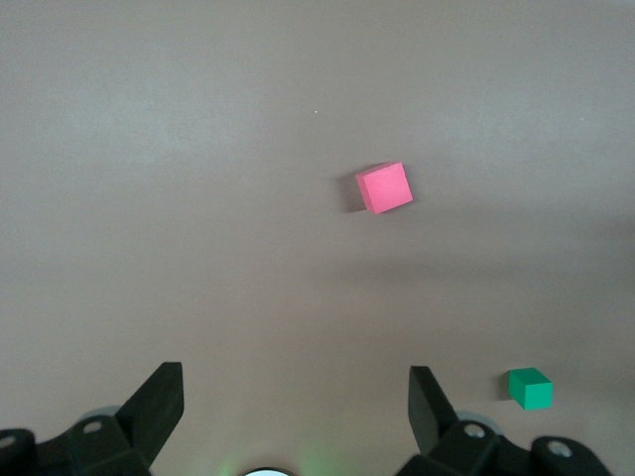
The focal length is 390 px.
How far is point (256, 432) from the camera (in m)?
0.692
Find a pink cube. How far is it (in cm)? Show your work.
Position in the image: (384, 187)
Endpoints: (362, 194), (406, 180)
Span in the image = √((406 - 362)² + (194 - 180)²) = 46 px
Physical span ≈ 6.6 cm
Depth = focal length · physical span / span in the image = 390 · 6.6 / 46 = 56.0 cm
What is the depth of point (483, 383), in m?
0.710
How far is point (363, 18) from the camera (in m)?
0.561
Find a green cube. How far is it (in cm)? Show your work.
Position in the image: (530, 387)
Endpoints: (530, 368), (530, 410)
Span in the image = 410 - 368 = 42 px
Physical span ≈ 7.2 cm
Depth = focal length · physical span / span in the image = 390 · 7.2 / 42 = 66.9 cm
